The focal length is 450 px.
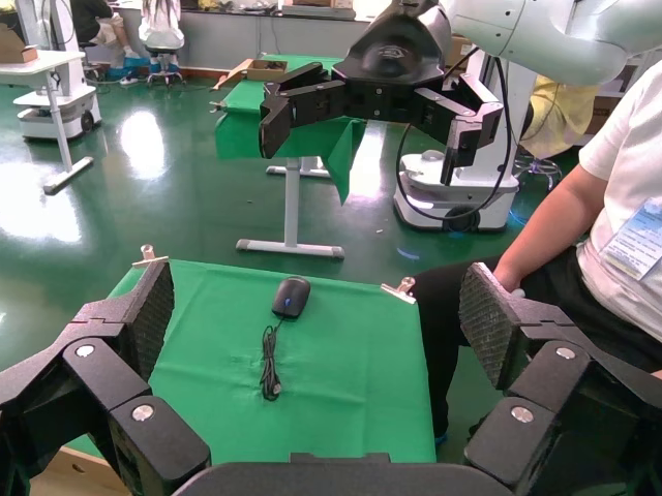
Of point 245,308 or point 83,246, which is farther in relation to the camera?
point 83,246

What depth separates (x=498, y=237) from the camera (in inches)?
92.80

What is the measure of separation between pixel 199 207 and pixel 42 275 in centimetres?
85.0

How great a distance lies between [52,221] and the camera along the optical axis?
211.9 cm

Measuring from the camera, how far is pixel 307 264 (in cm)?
200.3

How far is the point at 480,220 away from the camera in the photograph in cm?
228.9

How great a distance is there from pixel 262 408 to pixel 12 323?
138.7 centimetres

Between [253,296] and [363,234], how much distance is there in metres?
1.475

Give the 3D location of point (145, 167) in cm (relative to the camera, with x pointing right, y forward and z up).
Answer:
(-116.6, 272.8, 50.3)

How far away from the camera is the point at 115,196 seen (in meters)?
2.380

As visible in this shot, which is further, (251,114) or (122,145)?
(122,145)

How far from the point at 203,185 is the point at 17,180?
107.1 centimetres

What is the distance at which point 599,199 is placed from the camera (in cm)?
75.6

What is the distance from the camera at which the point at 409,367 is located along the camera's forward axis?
0.723 metres

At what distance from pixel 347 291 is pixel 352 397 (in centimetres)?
24.5

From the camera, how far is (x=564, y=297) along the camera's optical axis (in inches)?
29.12

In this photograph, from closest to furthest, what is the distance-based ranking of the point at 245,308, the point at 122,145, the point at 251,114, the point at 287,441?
the point at 287,441
the point at 245,308
the point at 251,114
the point at 122,145

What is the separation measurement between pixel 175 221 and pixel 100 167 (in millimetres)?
851

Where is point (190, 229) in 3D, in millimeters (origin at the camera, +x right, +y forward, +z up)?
(-697, 2178, 90)

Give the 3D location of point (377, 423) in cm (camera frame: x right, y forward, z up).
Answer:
(6.3, 63.3, -24.5)

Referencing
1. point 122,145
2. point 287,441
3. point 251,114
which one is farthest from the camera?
point 122,145

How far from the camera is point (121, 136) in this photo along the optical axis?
3131mm
